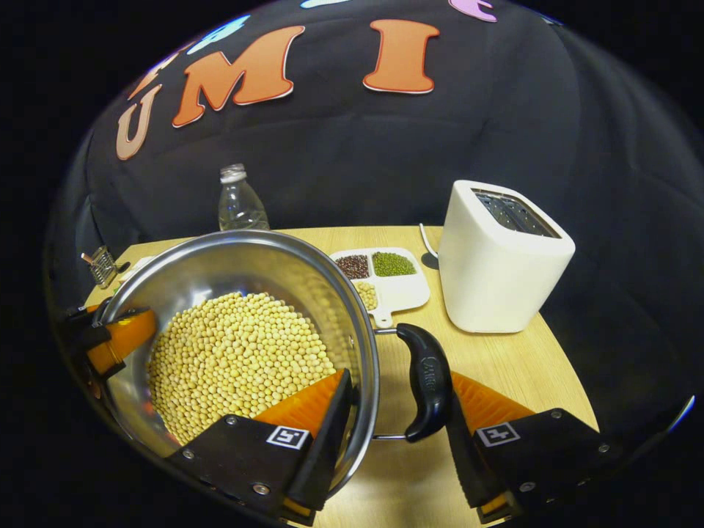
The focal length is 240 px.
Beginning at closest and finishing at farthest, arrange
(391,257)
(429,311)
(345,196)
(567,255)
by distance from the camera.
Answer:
1. (567,255)
2. (429,311)
3. (391,257)
4. (345,196)

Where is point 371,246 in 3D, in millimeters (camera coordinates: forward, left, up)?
(466, -38, 41)

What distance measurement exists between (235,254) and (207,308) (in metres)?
0.078

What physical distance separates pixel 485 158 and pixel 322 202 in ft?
1.447

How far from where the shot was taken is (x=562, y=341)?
1.657 ft

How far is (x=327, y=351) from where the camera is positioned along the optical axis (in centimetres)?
18.9

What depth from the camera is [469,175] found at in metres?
0.500

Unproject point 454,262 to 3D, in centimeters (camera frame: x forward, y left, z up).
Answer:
(28.2, -13.1, 0.3)

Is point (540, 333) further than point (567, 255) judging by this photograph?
Yes

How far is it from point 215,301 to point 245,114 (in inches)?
20.05

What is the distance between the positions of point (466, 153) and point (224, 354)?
63.2 cm

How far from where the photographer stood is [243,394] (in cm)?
15.4

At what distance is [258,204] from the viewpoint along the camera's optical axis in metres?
0.262

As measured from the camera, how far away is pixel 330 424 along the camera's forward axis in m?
0.078

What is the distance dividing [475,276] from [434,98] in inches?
18.78

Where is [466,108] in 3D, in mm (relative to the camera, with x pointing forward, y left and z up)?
(381, -245, 421)

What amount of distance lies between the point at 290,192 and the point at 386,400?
0.555 metres

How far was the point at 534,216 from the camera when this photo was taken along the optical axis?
0.232 meters

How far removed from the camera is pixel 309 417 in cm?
8.3

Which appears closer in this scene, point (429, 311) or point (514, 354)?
point (514, 354)

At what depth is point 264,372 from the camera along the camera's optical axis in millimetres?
174

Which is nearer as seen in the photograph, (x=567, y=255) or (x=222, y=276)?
(x=567, y=255)

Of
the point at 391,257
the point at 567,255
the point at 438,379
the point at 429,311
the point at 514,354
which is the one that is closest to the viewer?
the point at 438,379
